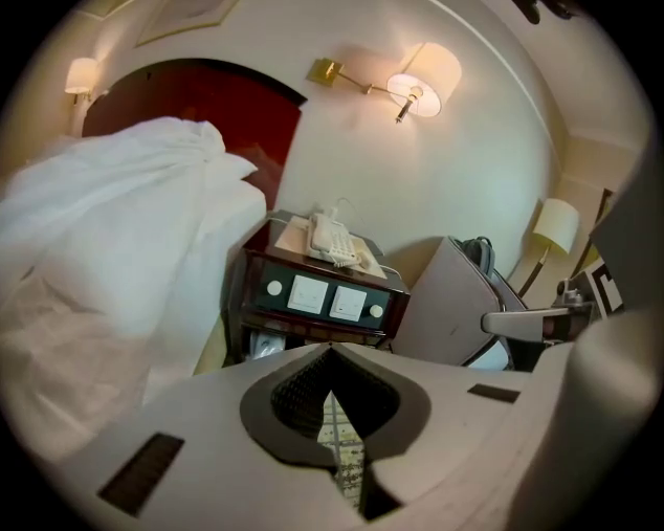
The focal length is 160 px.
<question>Figure out whether the point at 185,209 or the point at 467,198 is nearer the camera.</question>
<answer>the point at 185,209</answer>
<question>Is the distance from the camera to the point at 442,205 greater than the distance to the point at 395,293?</question>
<answer>yep</answer>
<question>Is it the point at 477,268 or the point at 312,244 that's farther from the camera?</question>
<answer>the point at 477,268</answer>
<question>The point at 442,205 to the point at 467,198, how far? Roughly is fine. Don't use digits.</question>
<answer>twenty-one centimetres</answer>
<question>Estimate, in the real 3D scene, the distance from the point at 477,268 to the point at 329,316. Roughly is fine. Don't use digits.</question>
<answer>sixty-four centimetres</answer>
<question>What distance separates the point at 329,316 from the camera? Roughly is fine. Don't use digits.</question>
<answer>forty-three centimetres</answer>
